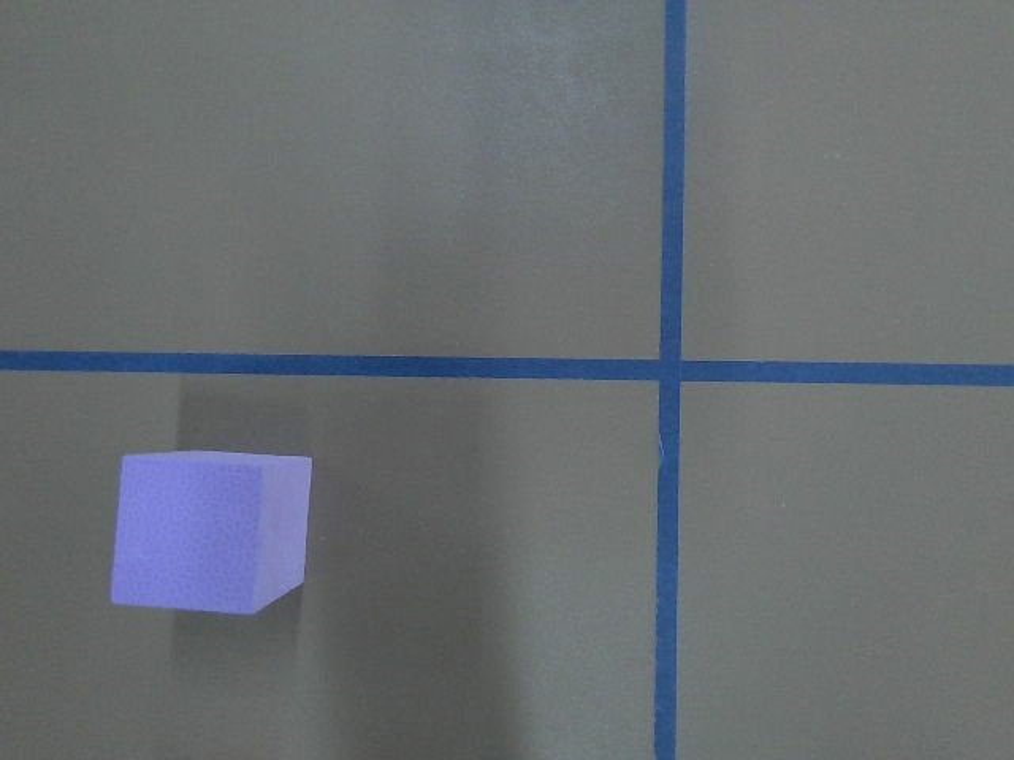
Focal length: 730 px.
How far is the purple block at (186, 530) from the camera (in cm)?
31.1
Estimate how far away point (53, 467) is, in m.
0.364
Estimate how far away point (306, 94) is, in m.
0.365
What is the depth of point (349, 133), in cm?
36.3
